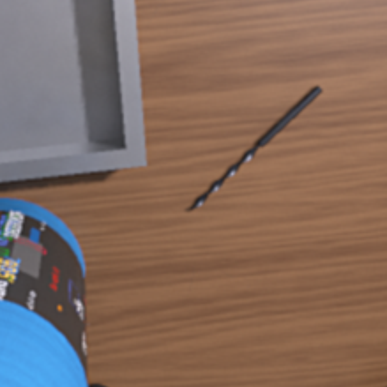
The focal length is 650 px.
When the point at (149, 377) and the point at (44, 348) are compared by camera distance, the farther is the point at (149, 377).
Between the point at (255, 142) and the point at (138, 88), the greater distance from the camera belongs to the point at (255, 142).
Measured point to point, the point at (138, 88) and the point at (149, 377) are 12cm apart.
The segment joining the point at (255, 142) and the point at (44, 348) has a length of 12cm.
